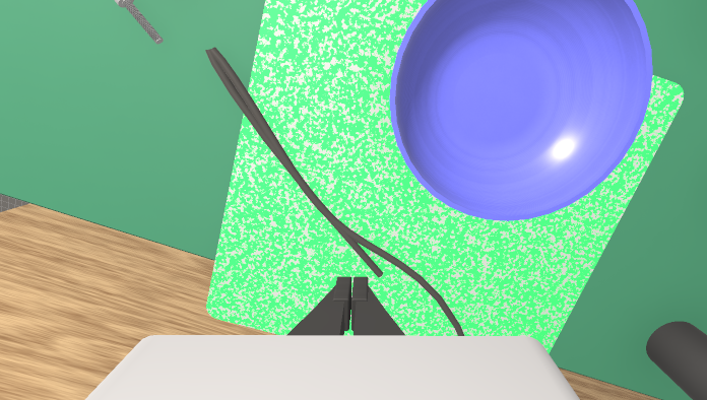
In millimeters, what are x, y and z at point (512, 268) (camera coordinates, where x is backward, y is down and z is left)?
(-244, 50, -119)

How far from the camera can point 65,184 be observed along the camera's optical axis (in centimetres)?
25.2

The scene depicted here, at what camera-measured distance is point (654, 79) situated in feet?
0.657

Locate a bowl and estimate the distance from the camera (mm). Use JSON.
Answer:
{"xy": [520, 84], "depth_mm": 204}

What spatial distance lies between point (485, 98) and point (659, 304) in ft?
0.696

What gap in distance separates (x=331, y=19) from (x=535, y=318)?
0.847ft

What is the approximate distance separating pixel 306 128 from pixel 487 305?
18.7 centimetres

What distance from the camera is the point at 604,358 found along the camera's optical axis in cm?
26.2

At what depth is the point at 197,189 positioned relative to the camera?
24.6cm

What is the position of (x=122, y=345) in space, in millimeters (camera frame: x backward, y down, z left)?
(-566, 227, 357)

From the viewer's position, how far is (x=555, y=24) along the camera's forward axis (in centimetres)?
18.6

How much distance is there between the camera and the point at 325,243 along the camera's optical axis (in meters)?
0.249

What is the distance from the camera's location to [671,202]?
22.2 cm

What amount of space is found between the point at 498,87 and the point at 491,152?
0.041 metres

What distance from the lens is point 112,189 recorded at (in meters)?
0.251

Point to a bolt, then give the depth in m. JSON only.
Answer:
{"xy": [128, 3], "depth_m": 0.208}
